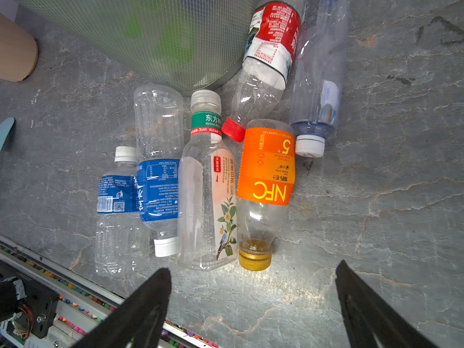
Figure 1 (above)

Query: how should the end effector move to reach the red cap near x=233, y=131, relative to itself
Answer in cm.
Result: Left 2.1 centimeters, up 1.5 centimeters, forward 17.9 centimeters.
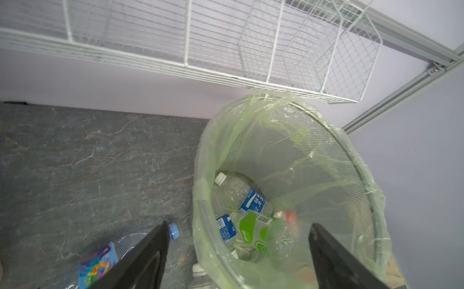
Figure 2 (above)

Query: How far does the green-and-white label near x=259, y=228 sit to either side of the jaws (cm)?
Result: Right 5.0 centimeters.
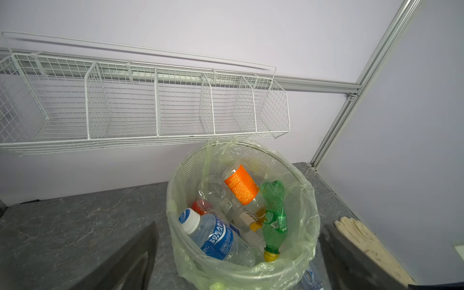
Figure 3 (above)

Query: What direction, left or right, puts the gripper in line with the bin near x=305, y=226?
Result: Right.
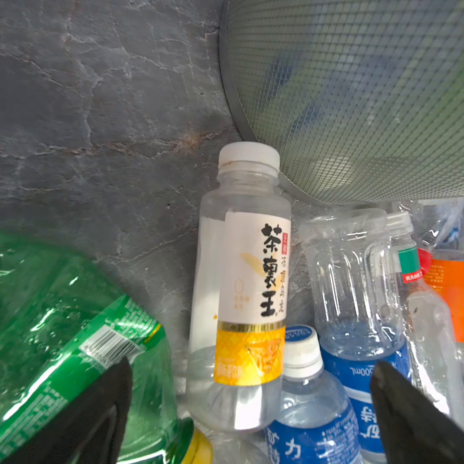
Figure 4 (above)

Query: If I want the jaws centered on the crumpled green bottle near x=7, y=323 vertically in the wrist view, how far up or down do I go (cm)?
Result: Up 0.8 centimeters.
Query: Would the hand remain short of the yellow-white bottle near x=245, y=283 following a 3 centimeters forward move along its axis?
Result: Yes.
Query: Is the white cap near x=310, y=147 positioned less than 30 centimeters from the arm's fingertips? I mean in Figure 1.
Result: Yes.
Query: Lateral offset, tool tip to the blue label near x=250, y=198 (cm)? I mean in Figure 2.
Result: Right 4.1 centimeters.
